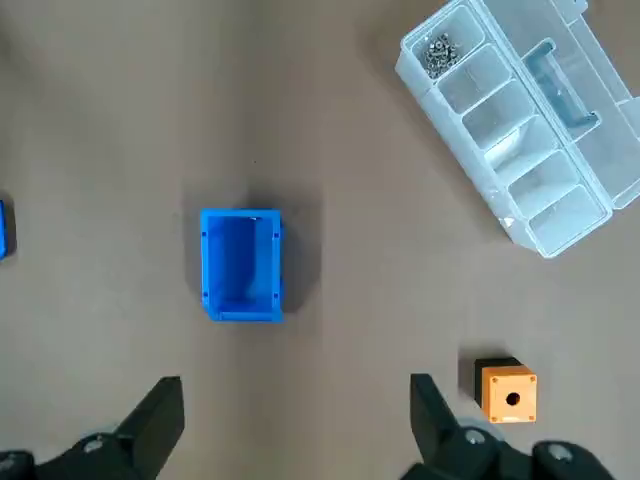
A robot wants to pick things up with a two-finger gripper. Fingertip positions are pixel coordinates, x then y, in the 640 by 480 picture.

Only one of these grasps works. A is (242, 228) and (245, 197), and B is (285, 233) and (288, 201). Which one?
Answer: A

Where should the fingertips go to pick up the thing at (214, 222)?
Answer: [[264, 280], [293, 284]]

